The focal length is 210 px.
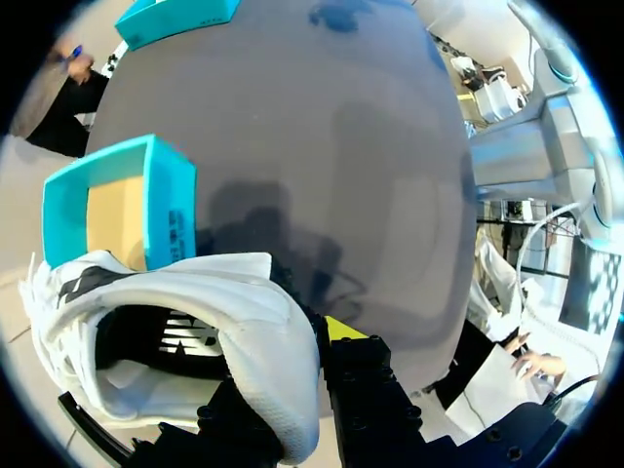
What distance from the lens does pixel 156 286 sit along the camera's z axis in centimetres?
7.7

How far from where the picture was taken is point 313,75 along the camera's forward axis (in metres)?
0.310

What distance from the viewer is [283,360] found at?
0.224ft

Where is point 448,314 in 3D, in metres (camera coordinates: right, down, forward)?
(0.362, 0.198, 0.424)

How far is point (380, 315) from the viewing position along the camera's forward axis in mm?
377

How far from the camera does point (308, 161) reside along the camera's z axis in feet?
1.066

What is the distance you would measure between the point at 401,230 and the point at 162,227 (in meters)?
0.386

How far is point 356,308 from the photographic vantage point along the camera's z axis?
0.364 m

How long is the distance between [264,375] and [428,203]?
1.415 ft

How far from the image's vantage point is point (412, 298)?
39.0cm

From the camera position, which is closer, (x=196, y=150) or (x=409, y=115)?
(x=196, y=150)

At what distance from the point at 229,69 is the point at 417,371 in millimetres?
847

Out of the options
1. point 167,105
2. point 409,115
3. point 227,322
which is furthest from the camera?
point 409,115

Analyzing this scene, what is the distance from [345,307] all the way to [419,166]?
0.322 metres

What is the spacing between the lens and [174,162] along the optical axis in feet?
0.693

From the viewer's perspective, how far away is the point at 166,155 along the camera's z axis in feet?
0.613

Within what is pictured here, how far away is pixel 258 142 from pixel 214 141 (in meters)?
0.078

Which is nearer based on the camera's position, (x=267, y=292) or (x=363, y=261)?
(x=267, y=292)

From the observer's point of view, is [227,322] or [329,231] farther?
[329,231]

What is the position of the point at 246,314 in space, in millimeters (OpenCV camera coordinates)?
(-26, 30, 76)

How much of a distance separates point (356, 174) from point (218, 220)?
244 mm

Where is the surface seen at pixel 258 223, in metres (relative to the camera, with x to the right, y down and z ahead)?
(-0.081, -0.024, 0.318)

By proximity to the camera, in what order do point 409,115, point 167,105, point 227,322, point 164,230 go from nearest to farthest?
point 227,322 < point 164,230 < point 167,105 < point 409,115
